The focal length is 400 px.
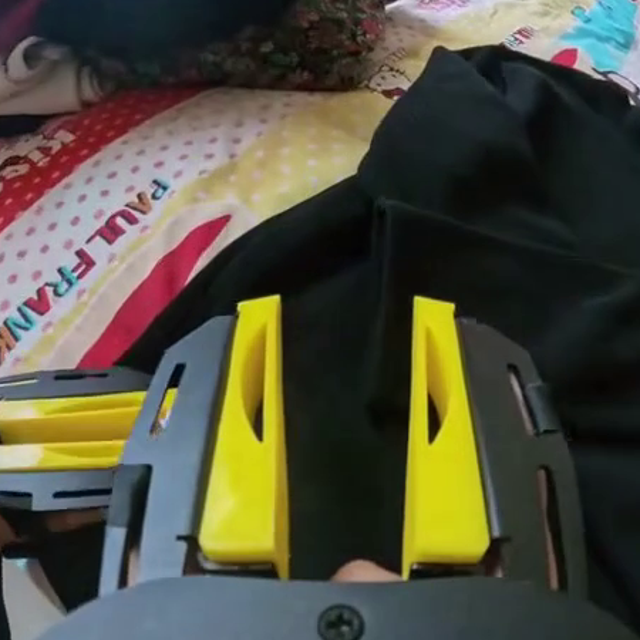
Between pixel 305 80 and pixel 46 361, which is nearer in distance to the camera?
pixel 46 361

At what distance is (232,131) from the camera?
36.4 centimetres

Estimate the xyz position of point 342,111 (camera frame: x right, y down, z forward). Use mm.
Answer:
(21, -214, 378)

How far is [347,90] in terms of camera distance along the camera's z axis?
1.294 ft

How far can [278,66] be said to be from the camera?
14.88 inches

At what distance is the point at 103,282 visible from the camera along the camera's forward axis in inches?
11.07

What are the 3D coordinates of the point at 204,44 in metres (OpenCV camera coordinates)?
(-0.129, -0.296, 0.363)

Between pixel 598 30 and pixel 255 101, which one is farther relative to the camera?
pixel 598 30

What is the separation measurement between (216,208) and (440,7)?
53.4 cm

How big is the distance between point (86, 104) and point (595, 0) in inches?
47.22

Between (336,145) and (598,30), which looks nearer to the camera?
(336,145)

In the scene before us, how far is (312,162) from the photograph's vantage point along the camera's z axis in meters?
0.344

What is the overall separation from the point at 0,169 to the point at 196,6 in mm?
275

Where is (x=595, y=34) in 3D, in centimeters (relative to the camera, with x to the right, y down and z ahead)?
(55.4, -58.3, 56.7)

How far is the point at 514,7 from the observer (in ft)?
1.834

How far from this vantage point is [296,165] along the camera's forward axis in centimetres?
34.2

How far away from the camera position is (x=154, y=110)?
381 mm

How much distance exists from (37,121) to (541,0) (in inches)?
37.84

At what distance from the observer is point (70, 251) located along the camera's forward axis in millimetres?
294

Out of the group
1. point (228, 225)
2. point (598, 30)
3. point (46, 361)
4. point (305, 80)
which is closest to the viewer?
point (46, 361)

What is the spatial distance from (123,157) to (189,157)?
0.233 ft

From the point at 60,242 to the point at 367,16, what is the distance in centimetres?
39.9

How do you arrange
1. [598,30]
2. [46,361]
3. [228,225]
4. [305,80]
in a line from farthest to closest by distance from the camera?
[598,30], [305,80], [228,225], [46,361]
